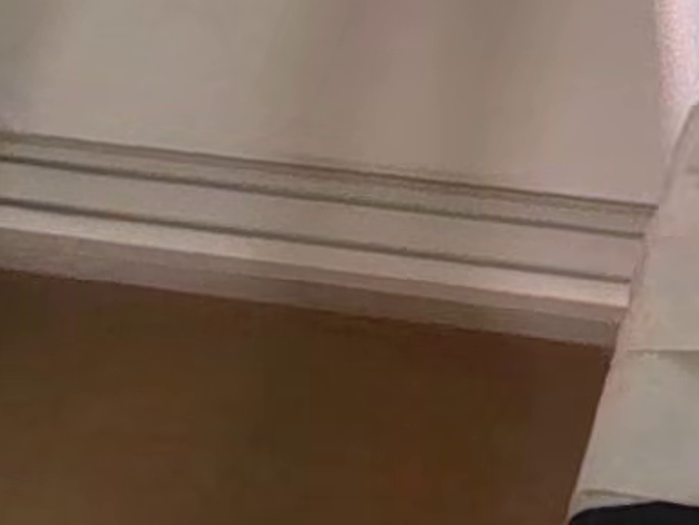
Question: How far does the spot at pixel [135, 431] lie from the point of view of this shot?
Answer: 1.087 m

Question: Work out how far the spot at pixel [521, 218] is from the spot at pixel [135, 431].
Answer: 0.376 m

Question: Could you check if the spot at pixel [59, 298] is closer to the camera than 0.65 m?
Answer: no

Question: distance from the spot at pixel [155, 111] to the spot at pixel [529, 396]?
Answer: 0.433 m

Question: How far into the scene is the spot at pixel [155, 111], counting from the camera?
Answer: 1.140 m

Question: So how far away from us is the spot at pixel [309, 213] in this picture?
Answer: 1.051 m

